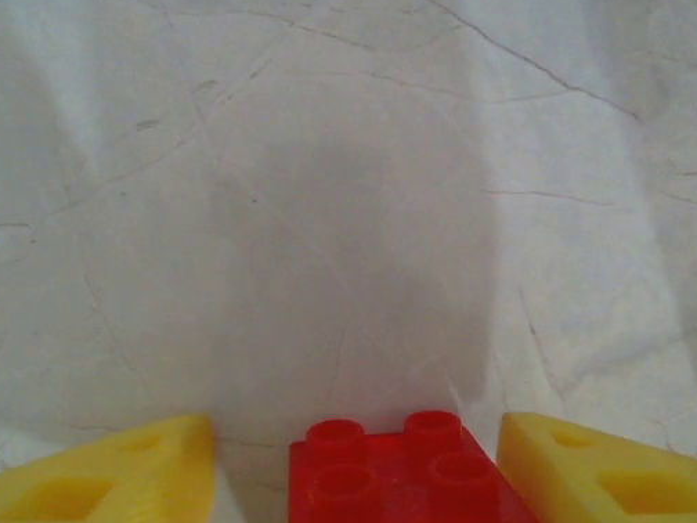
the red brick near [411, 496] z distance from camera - 8 cm
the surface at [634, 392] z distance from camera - 10 cm
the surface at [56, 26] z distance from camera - 8 cm
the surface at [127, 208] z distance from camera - 9 cm
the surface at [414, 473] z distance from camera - 8 cm
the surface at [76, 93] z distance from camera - 9 cm
